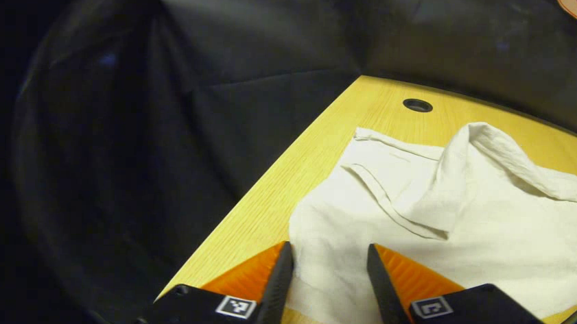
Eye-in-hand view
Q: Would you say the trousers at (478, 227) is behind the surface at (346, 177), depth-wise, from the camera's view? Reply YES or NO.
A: NO.
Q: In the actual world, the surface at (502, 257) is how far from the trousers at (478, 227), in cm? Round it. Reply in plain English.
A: The surface at (502, 257) and the trousers at (478, 227) are 4 cm apart.
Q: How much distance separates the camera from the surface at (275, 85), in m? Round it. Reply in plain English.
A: In this image, the depth of the surface at (275, 85) is roughly 0.44 m.
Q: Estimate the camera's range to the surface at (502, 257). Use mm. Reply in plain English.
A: The range from the camera to the surface at (502, 257) is 87 mm.
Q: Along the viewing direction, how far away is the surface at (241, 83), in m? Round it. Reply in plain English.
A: The estimated depth of the surface at (241, 83) from the camera is 0.42 m.
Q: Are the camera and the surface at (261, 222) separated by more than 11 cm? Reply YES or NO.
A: YES.
